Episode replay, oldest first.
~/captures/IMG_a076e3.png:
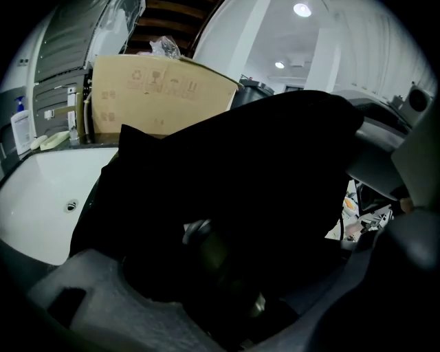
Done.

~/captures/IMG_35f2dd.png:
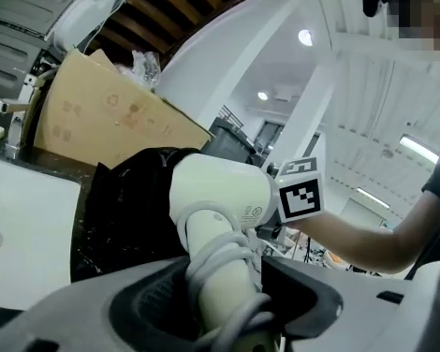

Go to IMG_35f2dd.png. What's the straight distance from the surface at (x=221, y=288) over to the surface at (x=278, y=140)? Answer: 147.4 cm
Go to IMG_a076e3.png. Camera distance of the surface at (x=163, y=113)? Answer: 30.8 cm
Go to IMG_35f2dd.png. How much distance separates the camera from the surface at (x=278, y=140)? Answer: 134.8 cm
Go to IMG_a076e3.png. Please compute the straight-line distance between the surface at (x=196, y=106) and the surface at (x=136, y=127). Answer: 23.2 cm
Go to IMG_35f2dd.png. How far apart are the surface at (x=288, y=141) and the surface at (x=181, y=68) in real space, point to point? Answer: 138.8 cm
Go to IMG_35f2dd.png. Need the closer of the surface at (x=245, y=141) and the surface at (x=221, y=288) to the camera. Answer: the surface at (x=221, y=288)
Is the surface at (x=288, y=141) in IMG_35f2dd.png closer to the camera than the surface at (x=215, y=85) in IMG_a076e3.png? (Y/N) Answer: N
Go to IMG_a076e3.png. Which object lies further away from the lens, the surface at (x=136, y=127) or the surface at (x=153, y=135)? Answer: the surface at (x=153, y=135)
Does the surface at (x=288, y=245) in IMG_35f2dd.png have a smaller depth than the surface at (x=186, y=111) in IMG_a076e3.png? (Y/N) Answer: N
